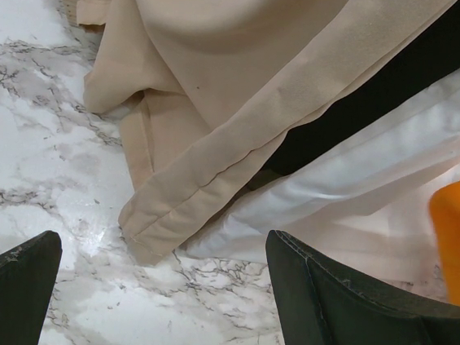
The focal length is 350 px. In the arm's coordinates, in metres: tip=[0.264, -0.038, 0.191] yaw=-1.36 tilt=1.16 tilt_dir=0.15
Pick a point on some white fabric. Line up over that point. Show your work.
White fabric: at (388, 165)
Where the gripper would land: (147, 270)
Gap right in the picture ≈ 0.101 m
Gap up in the picture ≈ 0.033 m
Picture right, in the arm's axes = (cos(yaw), sin(yaw)) = (cos(-1.36), sin(-1.36)) = (0.209, -0.978)
Picture up, in the arm's axes = (-sin(yaw), cos(yaw)) = (0.978, 0.209)
Move = gap right * picture right + gap up * picture up = 0.101 * (0.209, -0.978) + 0.033 * (0.978, 0.209) = (0.053, -0.092) m
Target = tip + move = (0.264, -0.038) + (0.053, -0.092) = (0.317, -0.130) m
Length of the move = sqrt(0.053^2 + (-0.092)^2) = 0.106 m
Lined up to begin with (within 0.02 m)? 0.106 >= 0.02, so no
